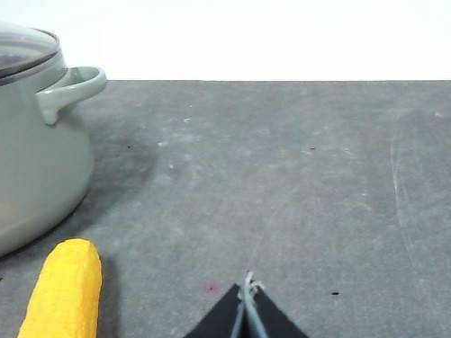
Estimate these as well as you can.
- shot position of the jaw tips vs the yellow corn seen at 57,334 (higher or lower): higher
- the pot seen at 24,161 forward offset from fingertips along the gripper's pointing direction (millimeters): 167
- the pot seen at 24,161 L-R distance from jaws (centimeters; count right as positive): -15.8
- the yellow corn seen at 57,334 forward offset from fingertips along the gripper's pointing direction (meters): 0.057
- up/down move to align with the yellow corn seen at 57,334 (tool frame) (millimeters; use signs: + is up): -60
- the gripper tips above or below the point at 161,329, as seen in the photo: above
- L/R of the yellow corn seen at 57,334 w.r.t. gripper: left
